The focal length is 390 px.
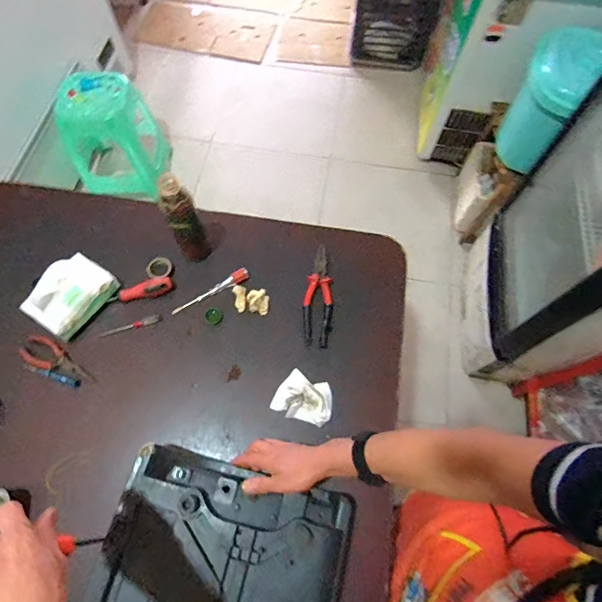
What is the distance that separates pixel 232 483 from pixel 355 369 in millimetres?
289

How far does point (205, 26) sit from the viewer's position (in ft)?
7.23

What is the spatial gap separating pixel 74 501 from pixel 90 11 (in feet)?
6.41

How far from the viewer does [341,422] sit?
695 millimetres

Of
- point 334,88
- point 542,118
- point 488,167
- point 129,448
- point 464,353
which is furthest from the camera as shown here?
point 334,88

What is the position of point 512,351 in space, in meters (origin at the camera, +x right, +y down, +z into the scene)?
(0.673, 0.162, 1.246)

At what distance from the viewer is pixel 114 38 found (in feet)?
5.94

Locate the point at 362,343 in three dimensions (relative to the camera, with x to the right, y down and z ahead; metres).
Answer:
(0.118, 0.082, 0.747)

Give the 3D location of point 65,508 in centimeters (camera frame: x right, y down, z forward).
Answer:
(-37.1, 32.7, 60.7)

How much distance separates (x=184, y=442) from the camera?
26.02 inches

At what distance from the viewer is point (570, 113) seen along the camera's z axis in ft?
3.67

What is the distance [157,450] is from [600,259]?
1106mm

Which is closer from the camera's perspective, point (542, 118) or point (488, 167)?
point (542, 118)

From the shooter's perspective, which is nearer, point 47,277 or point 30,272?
point 47,277

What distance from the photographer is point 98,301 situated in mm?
736

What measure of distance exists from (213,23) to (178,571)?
256.5 centimetres

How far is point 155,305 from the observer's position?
77.5 cm

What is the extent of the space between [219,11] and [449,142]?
155.3cm

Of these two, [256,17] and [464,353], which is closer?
[464,353]

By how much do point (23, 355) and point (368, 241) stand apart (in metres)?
0.69

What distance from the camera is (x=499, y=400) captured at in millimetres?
1422

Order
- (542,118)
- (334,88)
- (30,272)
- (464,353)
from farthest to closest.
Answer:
1. (334,88)
2. (464,353)
3. (542,118)
4. (30,272)

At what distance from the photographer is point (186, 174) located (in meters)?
1.78
